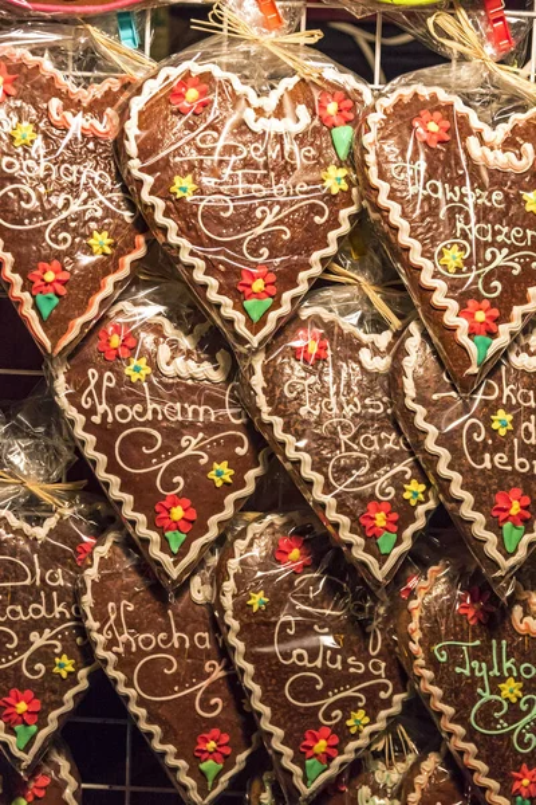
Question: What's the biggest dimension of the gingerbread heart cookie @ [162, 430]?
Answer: 16.8 centimeters

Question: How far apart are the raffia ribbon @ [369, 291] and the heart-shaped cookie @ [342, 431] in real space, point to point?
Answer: 9.4 centimeters

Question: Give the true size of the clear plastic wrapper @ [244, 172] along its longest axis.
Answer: 19.4 centimeters

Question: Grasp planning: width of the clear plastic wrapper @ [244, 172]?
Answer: 13.7 centimeters

